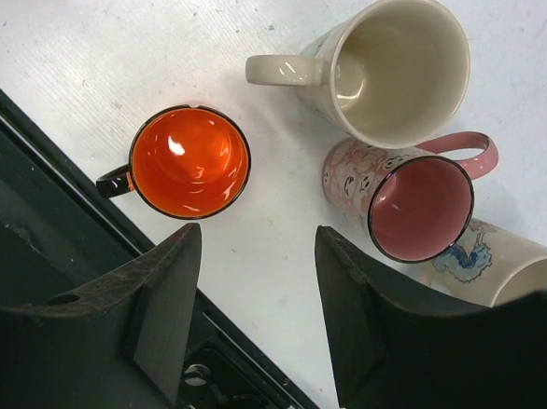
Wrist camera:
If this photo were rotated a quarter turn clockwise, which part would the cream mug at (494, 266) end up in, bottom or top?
Bottom.
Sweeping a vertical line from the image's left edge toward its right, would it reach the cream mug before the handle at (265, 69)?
No.
